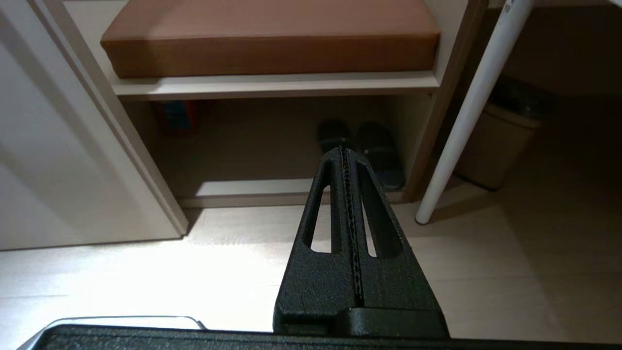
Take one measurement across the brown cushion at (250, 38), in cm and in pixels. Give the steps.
Physical span ≈ 66.8 cm
Opposite edges: (101, 38), (438, 38)
Span in pixels = 438 - 101 = 337 px
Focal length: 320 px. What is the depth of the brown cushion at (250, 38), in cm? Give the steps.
Distance = focal length * physical span / span in pixels = 320 * 66.8 / 337 = 63.4 cm
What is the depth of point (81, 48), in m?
0.505
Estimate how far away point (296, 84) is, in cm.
65.2
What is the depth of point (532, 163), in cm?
104.8
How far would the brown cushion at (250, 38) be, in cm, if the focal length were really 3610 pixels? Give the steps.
Distance = focal length * physical span / span in pixels = 3610 * 66.8 / 337 = 715.6 cm
